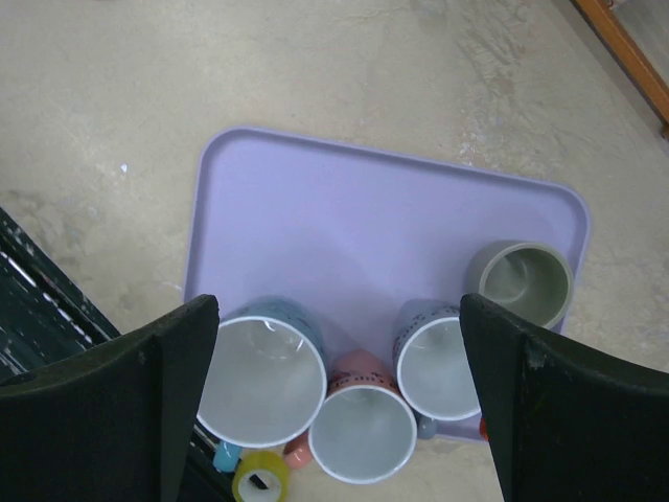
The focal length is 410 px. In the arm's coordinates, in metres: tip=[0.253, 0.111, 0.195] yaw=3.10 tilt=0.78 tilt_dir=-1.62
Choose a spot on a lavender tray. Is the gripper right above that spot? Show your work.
Lavender tray: pixel (349, 230)
Going straight down, the gripper lands at: (338, 249)
Gap right in the picture ≈ 0.009 m
Gap up in the picture ≈ 0.015 m
Picture right, in the arm's axes = (cos(yaw), sin(yaw)) = (cos(3.10), sin(3.10)) = (-0.999, 0.042)
Picture up, in the arm's axes = (-sin(yaw), cos(yaw)) = (-0.042, -0.999)
Move = gap right * picture right + gap up * picture up = 0.009 * (-0.999, 0.042) + 0.015 * (-0.042, -0.999) = (-0.010, -0.015) m
New position = tip + move = (0.253, 0.111) + (-0.010, -0.015) = (0.243, 0.096) m
Length of the move = sqrt((-0.010)^2 + (-0.015)^2) = 0.018 m
Lined up (within 0.02 m)? 0.018 < 0.02, so yes
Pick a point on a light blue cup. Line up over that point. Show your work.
Light blue cup: pixel (266, 386)
Going straight down, the gripper lands at: (338, 249)
Gap right in the picture ≈ -0.053 m
Gap up in the picture ≈ -0.093 m
Picture right, in the arm's axes = (cos(yaw), sin(yaw)) = (cos(3.10), sin(3.10)) = (-0.999, 0.042)
Picture up, in the arm's axes = (-sin(yaw), cos(yaw)) = (-0.042, -0.999)
Move = gap right * picture right + gap up * picture up = -0.053 * (-0.999, 0.042) + (-0.093) * (-0.042, -0.999) = (0.057, 0.091) m
New position = tip + move = (0.253, 0.111) + (0.057, 0.091) = (0.310, 0.202) m
Length of the move = sqrt(0.057^2 + 0.091^2) = 0.107 m
Lined up already (within 0.02 m)? 0.107 >= 0.02, so no
